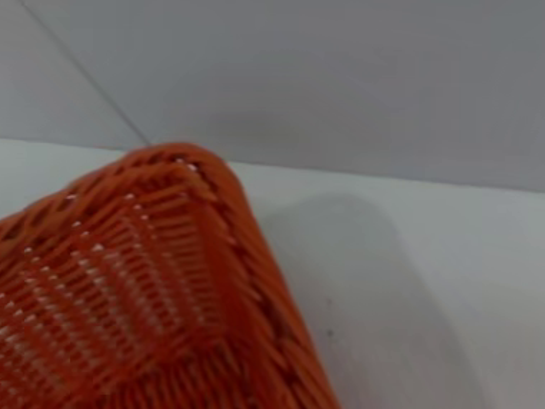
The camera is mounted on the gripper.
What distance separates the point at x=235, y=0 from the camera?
Roughly 32.6 cm
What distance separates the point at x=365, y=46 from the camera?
Roughly 32.9 cm
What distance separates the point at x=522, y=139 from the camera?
Roughly 35.9 cm
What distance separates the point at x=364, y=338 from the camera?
Roughly 40.1 cm
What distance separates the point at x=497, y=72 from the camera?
Roughly 32.0 cm
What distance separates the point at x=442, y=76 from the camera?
Roughly 33.4 cm
